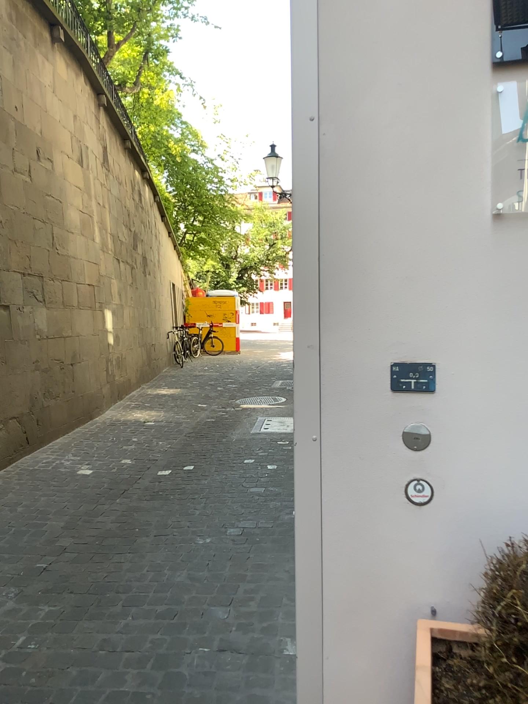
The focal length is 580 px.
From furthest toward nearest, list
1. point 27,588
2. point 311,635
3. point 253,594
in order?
point 27,588 > point 253,594 > point 311,635

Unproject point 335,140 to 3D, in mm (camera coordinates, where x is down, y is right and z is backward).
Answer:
(-540, 181, -1504)

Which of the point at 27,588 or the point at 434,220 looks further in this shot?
the point at 27,588

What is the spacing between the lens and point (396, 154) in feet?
4.80

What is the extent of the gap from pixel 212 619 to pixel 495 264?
1.83 m

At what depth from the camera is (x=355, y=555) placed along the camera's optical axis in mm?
1544

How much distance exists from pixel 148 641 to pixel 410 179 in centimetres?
196

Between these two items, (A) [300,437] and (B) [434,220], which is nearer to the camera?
(B) [434,220]

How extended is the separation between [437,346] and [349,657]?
0.86 meters

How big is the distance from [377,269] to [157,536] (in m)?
2.39

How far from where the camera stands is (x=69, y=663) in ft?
7.21

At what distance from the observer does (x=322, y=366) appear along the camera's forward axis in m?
1.54

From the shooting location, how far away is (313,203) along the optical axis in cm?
152

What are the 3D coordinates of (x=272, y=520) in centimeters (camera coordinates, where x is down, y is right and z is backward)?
(101, 4, -348)

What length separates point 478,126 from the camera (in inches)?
55.3

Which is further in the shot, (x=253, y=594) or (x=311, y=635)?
(x=253, y=594)

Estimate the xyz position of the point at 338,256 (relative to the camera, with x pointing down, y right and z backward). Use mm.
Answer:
(-244, 190, -1516)

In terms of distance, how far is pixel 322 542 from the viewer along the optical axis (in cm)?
156

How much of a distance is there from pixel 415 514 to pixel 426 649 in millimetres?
326

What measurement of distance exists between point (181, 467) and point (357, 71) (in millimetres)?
3722

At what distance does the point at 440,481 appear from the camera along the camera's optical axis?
1478 millimetres

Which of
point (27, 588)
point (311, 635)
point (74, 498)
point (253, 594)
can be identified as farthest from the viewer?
point (74, 498)

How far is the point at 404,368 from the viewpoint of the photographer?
4.86 feet
